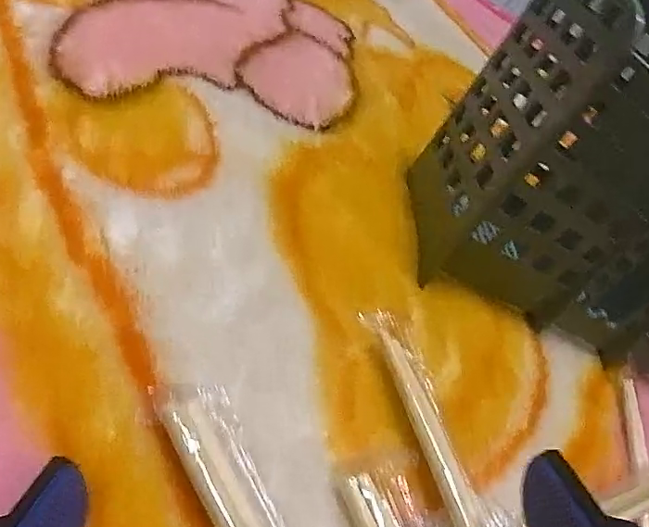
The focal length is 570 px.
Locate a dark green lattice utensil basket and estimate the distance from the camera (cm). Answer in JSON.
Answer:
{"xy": [604, 171], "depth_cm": 16.9}

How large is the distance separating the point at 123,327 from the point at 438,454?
9.2cm

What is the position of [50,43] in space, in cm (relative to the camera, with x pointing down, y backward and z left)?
(-8.3, -18.2, 9.9)

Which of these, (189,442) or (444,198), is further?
(444,198)

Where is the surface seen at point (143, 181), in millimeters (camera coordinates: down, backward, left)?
(-25, -165, 54)

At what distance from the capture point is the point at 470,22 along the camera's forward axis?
47.0 centimetres

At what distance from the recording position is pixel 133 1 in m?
0.226

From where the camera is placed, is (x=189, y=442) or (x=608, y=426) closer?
(x=189, y=442)

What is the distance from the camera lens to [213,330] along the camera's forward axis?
146mm

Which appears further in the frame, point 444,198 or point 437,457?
point 444,198

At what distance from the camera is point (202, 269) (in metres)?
0.157

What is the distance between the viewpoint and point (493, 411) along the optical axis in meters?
0.181

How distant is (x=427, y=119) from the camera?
0.947ft

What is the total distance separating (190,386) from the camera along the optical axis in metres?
0.133

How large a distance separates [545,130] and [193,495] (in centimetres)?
14.1

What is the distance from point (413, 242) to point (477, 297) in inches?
1.26

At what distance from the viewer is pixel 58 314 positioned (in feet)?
0.413

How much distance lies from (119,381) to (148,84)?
0.118 m
